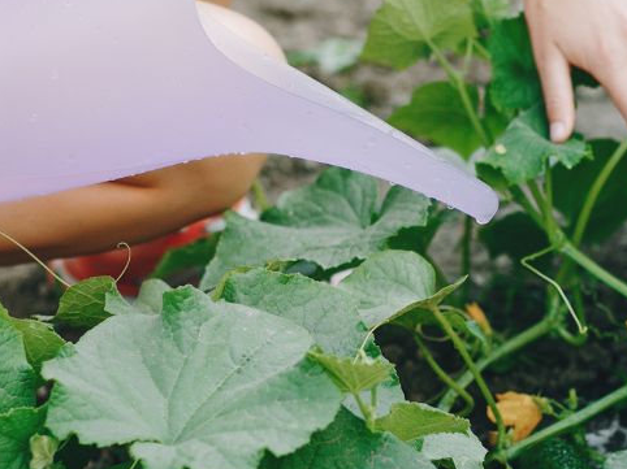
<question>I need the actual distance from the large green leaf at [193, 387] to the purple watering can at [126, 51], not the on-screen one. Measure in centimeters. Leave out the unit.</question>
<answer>21.6</answer>
